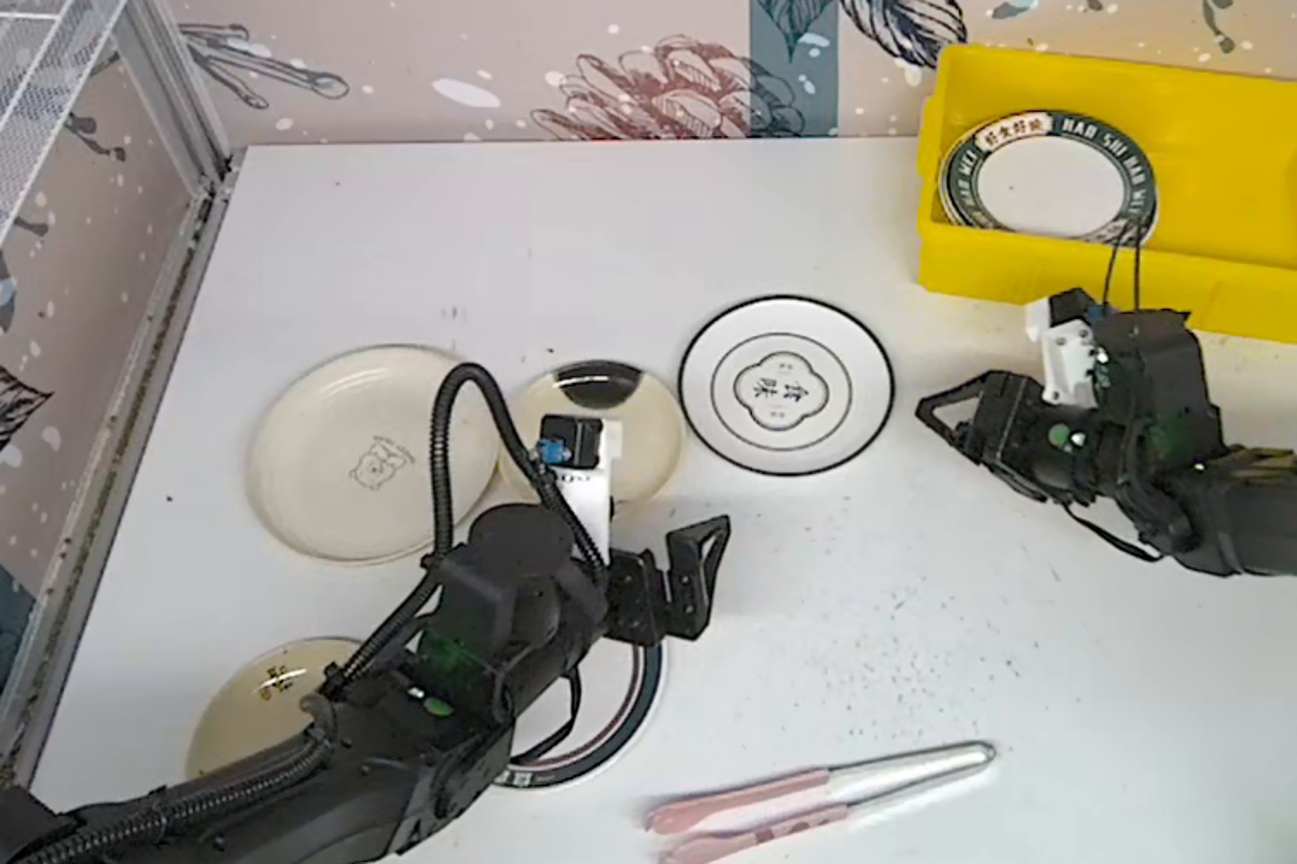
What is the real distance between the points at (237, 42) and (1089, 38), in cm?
81.9
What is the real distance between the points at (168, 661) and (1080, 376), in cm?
68.5
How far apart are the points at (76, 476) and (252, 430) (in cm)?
17.6
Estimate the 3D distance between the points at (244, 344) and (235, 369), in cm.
3.2
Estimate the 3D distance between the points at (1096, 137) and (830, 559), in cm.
49.4
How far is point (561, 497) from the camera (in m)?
0.74
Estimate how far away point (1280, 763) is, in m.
0.86
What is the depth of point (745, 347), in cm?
108.7
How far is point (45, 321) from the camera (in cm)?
102.9
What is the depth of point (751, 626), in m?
0.93
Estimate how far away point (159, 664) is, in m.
0.91
